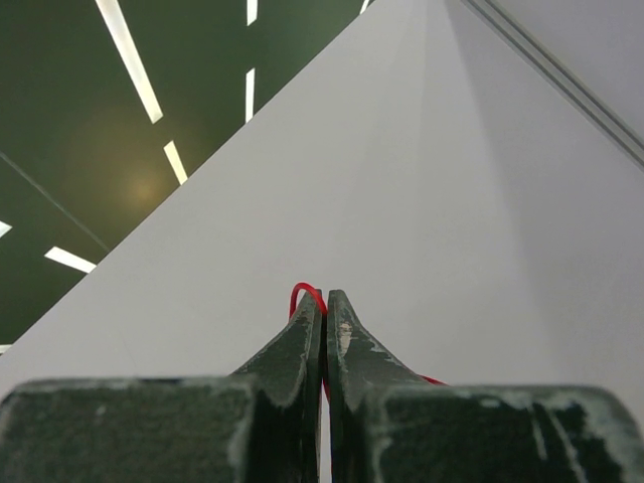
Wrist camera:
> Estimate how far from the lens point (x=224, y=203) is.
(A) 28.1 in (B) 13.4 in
A
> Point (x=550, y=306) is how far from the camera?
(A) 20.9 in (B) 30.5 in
B
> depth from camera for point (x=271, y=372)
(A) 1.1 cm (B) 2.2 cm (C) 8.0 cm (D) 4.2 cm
C
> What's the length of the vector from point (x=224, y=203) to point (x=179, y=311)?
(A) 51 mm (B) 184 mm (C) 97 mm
B
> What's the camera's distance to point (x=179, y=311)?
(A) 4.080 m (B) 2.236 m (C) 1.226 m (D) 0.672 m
D
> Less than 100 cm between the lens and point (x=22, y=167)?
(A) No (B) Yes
A
